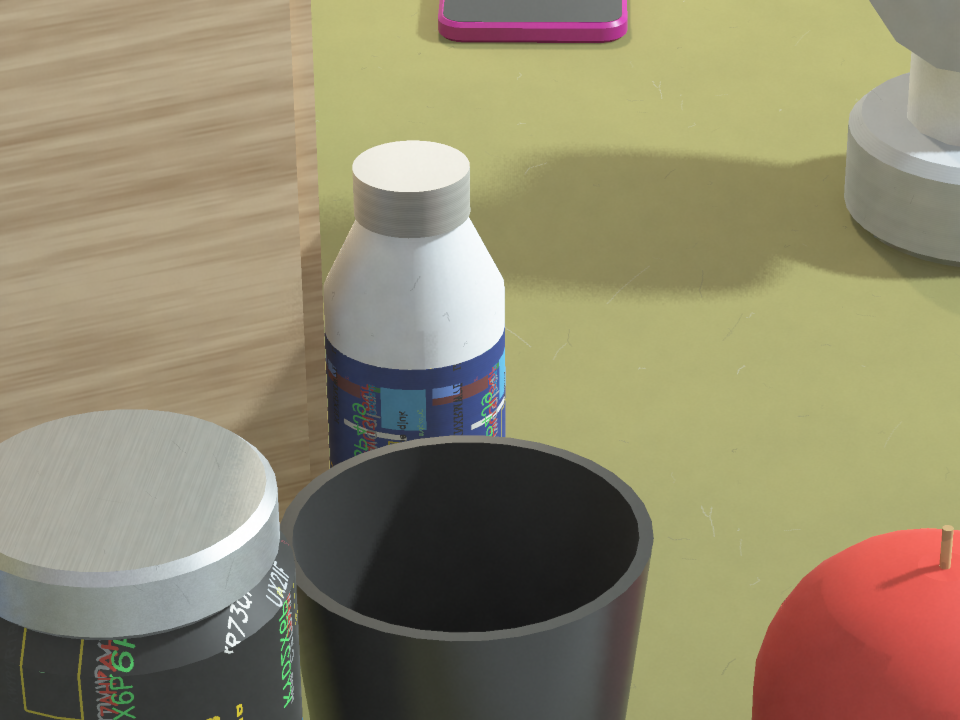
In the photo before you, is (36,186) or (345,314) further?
(345,314)

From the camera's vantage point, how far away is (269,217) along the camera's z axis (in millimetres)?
731

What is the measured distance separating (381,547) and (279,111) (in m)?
0.125

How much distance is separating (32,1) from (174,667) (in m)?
0.201

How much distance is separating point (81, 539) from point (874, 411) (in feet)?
1.233

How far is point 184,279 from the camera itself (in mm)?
729

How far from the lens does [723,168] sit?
1.008 meters

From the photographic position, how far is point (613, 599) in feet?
1.949

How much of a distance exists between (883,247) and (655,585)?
0.211 meters

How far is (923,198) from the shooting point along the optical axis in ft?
3.063

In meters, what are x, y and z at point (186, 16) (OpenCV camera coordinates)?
(-0.069, -0.081, 0.696)

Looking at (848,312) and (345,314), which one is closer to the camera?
(345,314)

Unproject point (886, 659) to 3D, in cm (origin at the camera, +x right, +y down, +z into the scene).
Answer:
(8.9, 6.5, 64.2)

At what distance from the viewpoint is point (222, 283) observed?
0.734 m

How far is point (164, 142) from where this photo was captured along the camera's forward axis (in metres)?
0.709

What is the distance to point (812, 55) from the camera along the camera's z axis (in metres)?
1.089
